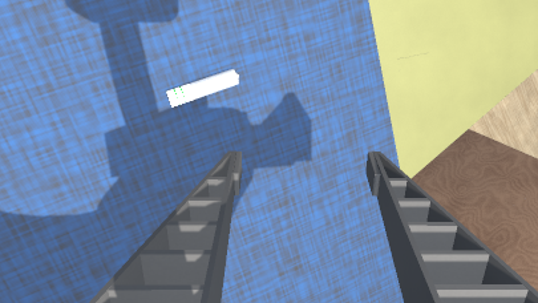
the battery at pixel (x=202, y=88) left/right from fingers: 5.6 centimetres left
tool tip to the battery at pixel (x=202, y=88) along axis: 11.2 centimetres
